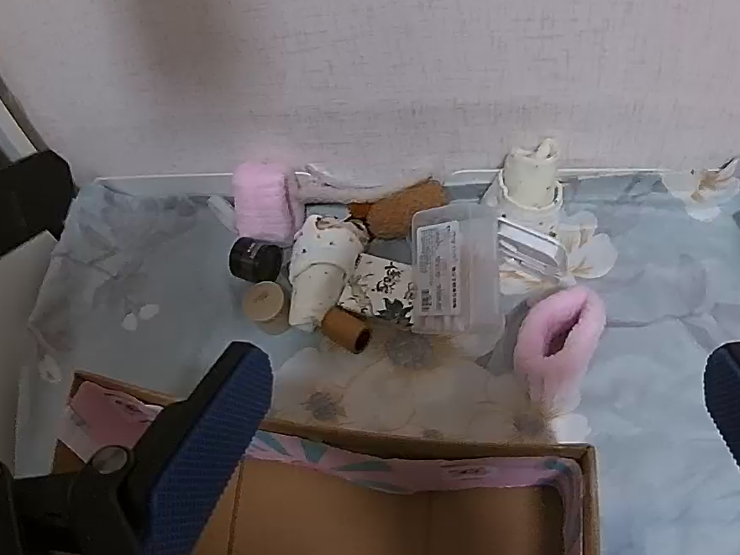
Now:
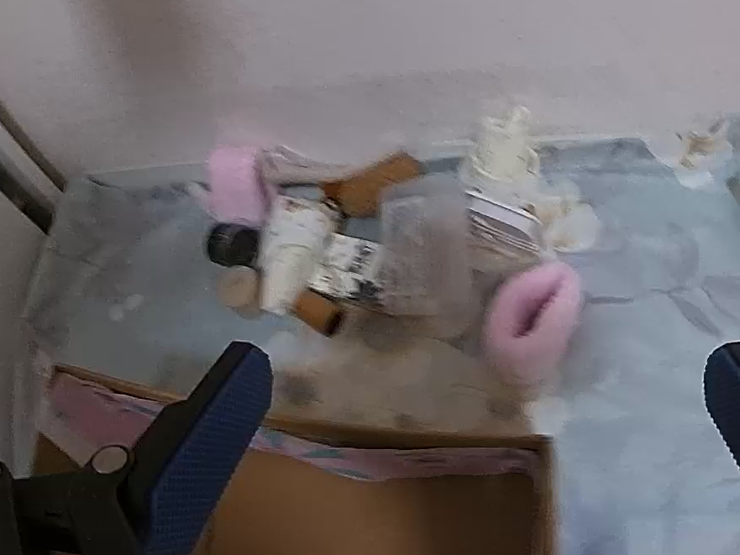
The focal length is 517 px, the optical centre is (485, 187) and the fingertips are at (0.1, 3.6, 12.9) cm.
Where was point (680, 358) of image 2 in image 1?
[691, 380]
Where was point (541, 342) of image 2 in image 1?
[566, 362]
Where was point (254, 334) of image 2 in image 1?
[278, 348]
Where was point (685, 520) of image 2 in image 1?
[698, 529]
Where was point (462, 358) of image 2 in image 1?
[487, 377]
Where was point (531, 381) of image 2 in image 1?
[556, 399]
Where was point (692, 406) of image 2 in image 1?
[702, 422]
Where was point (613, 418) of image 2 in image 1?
[631, 434]
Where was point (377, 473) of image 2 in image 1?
[409, 486]
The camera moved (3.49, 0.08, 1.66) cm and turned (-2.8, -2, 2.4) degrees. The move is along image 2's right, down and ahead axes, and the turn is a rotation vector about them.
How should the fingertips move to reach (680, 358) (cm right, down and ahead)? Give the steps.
Same point in image 1: (691, 380)
Lens distortion: too large to triangulate
Depth by eye ≈ 31.4 cm
Right of the camera ≈ 13.1 cm
Down from the camera ≈ 11.5 cm
From the fingertips = (right, down, depth) − fingertips = (13.1, 11.5, 31.4) − (0.1, 3.6, 12.9) = (13.0, 7.9, 18.5) cm
Between the fingers? no
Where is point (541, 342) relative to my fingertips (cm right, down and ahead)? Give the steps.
Same point in image 1: (566, 362)
Lens distortion: small
Without the rotation = (566, 362) rotated by (2.8, 2, -2.4) degrees = (590, 331)
Disparity in x = 590 − 541 = 49 px
Pixels from centre = 590 − 485 = 105 px
Depth = (focal length × move right − pixels from centre × move ahead) / disparity = (517 × 3.49 − 105 × 1.66) / 49 = (1804.33 − 174.3) / 49 = 1630.03 / 49 = 33.3 cm
Right of the camera ≈ 3.7 cm
Down from the camera ≈ 10.4 cm
From the fingertips = (right, down, depth) − fingertips = (3.7, 10.4, 33.3) − (0.1, 3.6, 12.9) = (3.6, 6.8, 20.4) cm
Between the fingers? no
